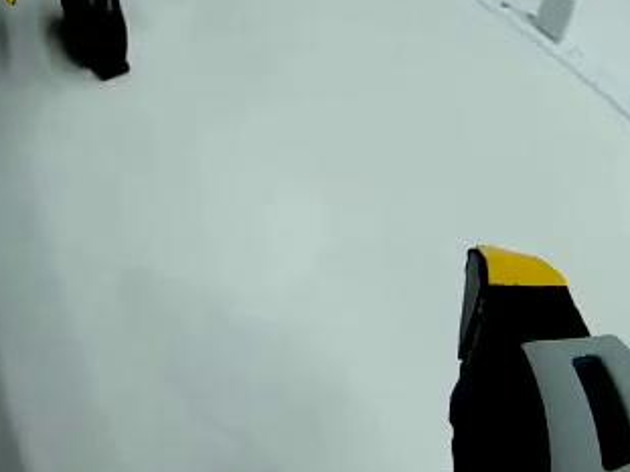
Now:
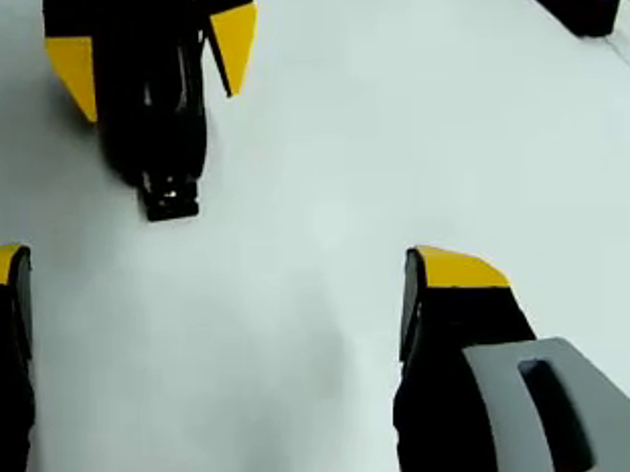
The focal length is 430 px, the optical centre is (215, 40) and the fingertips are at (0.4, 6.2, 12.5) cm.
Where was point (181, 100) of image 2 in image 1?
[108, 4]
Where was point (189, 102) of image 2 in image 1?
[113, 9]
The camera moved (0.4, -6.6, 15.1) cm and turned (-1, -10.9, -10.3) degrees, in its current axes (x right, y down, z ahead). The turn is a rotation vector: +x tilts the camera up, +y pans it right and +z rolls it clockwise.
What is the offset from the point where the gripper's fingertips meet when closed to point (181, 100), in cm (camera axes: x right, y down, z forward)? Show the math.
Match in image 1: (108, 4)
Lens distortion: small
Without the rotation = (108, 4) rotated by (1, 10.9, 10.3) degrees = (200, -13)
Disparity in y = -13 − 100 = -113 px
Pixels from centre = -13 − 40 = -53 px
Depth = (focal length × move down − pixels from centre × move ahead) / disparity = (430 × (-6.6) − (-53) × 15.1) / (-113) = (-2838 − (-800.3)) / (-113) = -2037.7 / (-113) = 18.0 cm
Right of the camera = (x − centre x) × depth / focal length = (181 − 215) × 18.0 / 430 = -1.4 cm
Down from the camera = (y − centre y) × depth / focal length = (100 − 40) × 18.0 / 430 = 2.5 cm
From the fingertips = (right, down, depth) − fingertips = (-1.4, 2.5, 18.0) − (0.4, 6.2, 12.5) = (-1.8, -3.7, 5.5) cm
Would the fingertips close on that exact spot? no
